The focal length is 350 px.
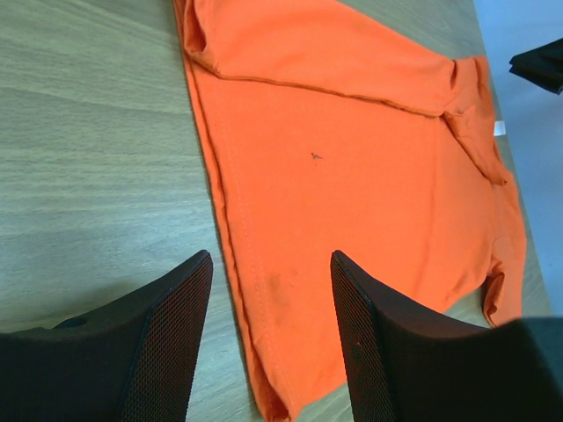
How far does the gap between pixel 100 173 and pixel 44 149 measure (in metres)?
0.026

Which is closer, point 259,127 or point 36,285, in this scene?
point 36,285

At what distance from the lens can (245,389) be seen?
202 millimetres

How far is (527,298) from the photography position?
0.582 m

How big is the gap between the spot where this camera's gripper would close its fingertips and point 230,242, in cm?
7.1

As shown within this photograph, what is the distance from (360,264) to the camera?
0.295m

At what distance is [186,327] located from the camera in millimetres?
109

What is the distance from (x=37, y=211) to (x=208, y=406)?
13.1cm

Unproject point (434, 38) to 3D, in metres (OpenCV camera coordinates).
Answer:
(0.232, -0.275, 0.527)

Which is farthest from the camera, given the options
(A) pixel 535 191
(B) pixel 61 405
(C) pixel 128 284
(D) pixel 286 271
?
(A) pixel 535 191

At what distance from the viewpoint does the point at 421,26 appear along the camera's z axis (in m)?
0.503

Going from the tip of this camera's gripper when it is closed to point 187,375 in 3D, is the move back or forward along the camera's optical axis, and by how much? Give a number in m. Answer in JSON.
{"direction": "back", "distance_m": 0.037}

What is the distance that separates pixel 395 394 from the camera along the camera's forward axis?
0.065m

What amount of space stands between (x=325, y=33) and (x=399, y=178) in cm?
16.4

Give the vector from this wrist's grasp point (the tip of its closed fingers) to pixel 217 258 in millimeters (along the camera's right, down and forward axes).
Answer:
(-34, 9, 58)

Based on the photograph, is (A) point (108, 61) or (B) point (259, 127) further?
(B) point (259, 127)

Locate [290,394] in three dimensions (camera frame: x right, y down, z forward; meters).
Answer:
(0.004, 0.115, 0.219)

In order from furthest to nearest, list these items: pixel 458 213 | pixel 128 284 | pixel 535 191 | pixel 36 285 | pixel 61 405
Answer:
pixel 535 191 → pixel 458 213 → pixel 128 284 → pixel 36 285 → pixel 61 405

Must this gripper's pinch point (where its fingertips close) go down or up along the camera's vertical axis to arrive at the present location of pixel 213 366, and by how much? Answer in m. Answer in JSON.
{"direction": "down", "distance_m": 0.068}

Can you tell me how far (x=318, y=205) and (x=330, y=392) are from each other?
0.452 ft

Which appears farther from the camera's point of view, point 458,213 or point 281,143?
point 458,213

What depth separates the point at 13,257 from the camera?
14.3 centimetres

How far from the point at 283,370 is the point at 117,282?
0.385 feet

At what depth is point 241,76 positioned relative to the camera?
243 mm

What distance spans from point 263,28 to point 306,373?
0.835 feet

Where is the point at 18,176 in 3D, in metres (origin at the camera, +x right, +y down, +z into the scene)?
(-0.117, -0.017, 0.150)

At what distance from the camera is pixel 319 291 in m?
0.256
